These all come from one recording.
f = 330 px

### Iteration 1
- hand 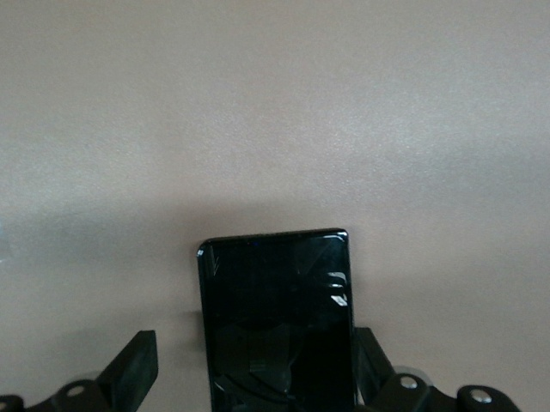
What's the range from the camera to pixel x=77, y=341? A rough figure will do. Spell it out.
Sixteen centimetres

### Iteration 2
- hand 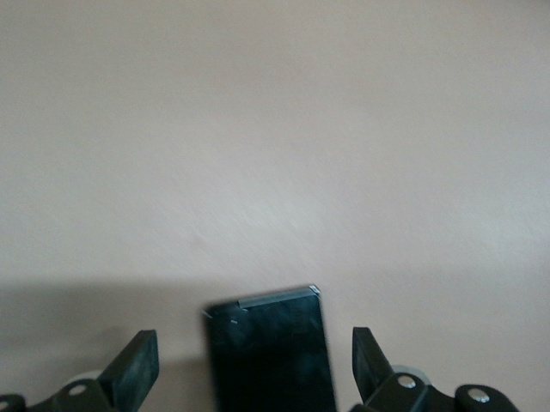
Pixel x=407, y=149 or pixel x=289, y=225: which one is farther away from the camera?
Pixel x=407, y=149
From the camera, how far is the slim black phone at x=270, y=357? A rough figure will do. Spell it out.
Twenty centimetres
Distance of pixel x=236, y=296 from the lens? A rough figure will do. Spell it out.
Twenty centimetres
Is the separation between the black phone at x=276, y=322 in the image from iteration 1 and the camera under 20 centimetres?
Yes
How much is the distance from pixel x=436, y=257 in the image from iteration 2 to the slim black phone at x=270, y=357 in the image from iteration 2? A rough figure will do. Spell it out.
Fourteen centimetres
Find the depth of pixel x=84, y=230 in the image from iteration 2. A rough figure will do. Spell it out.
Nineteen centimetres
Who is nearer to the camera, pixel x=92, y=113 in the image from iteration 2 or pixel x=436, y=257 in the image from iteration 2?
Pixel x=92, y=113 in the image from iteration 2
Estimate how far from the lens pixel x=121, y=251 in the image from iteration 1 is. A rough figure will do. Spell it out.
Sixteen centimetres
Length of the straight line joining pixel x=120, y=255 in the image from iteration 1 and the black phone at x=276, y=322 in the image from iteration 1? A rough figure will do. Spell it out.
Eight centimetres
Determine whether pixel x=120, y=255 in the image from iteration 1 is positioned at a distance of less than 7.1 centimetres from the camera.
No
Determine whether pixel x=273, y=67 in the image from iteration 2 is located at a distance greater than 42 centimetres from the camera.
No
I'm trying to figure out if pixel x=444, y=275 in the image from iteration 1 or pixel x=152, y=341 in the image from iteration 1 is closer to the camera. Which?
Pixel x=152, y=341 in the image from iteration 1
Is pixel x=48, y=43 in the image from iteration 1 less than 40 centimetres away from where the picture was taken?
Yes
